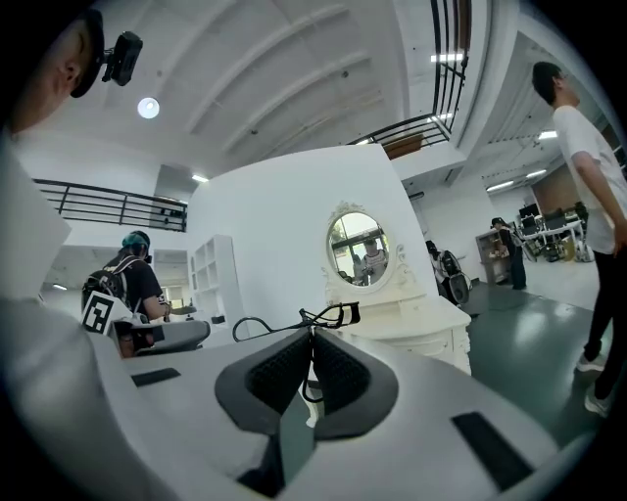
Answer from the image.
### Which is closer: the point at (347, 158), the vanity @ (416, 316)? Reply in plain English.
The vanity @ (416, 316) is nearer.

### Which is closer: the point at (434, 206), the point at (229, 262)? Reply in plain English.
The point at (229, 262) is nearer.

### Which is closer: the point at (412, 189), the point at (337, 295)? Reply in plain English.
The point at (337, 295) is nearer.

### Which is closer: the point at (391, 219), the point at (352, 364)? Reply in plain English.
The point at (352, 364) is nearer.

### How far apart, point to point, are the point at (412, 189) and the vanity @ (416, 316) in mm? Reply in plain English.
Best guess: 3165 mm.

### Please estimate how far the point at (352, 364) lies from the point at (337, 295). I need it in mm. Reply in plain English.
~1094 mm

